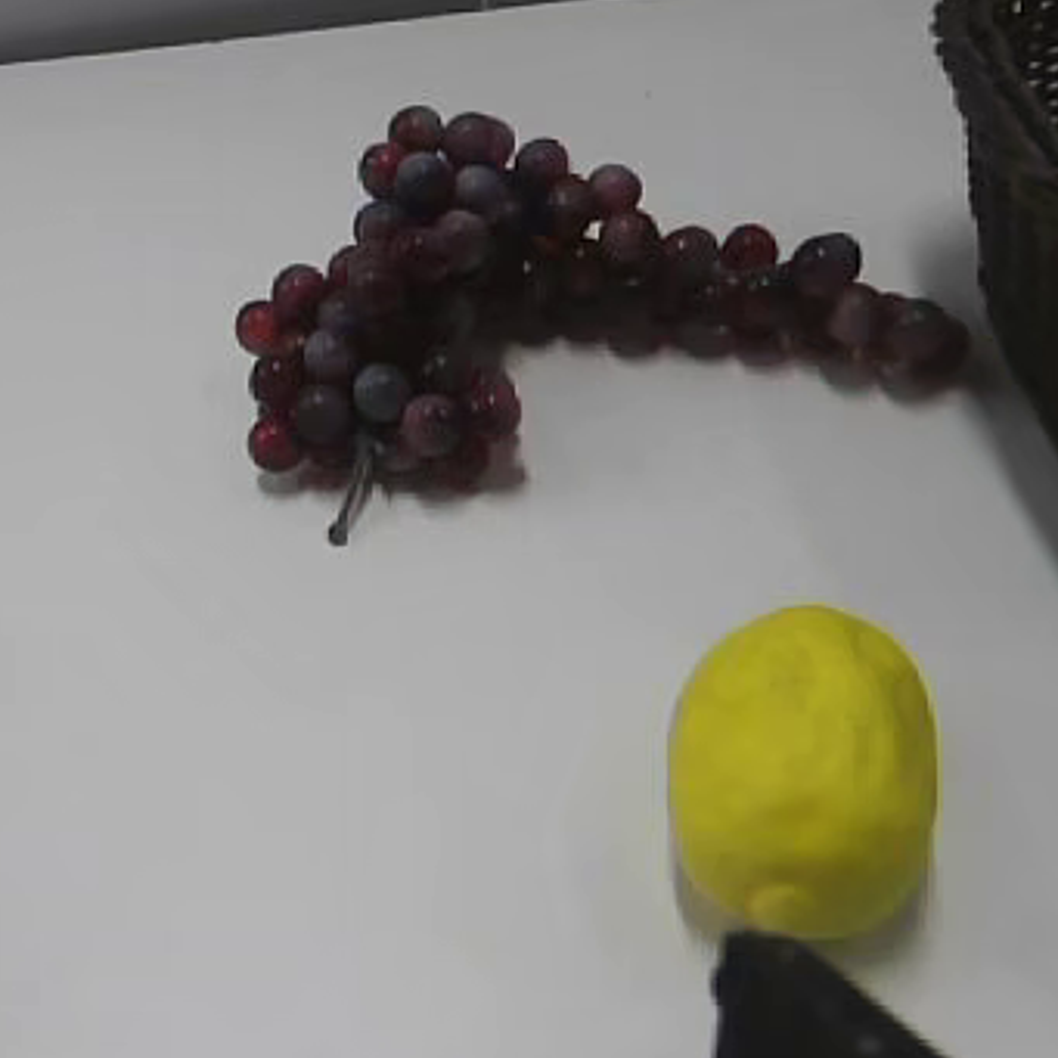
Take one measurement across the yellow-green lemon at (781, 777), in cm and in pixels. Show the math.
True size ≈ 5.9 cm
Edges: (668, 777), (938, 777)
Size in pixels = 938 − 668 = 270 px
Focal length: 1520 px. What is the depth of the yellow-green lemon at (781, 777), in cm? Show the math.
Distance from the camera = focal length × true size / size in pixels = 1520 × 5.9 / 270 = 33.2 cm
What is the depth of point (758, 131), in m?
0.58
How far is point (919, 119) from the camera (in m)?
0.58
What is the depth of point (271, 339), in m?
0.48
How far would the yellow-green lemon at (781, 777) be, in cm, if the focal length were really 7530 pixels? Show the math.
Distance from the camera = focal length × true size / size in pixels = 7530 × 5.9 / 270 = 164.5 cm
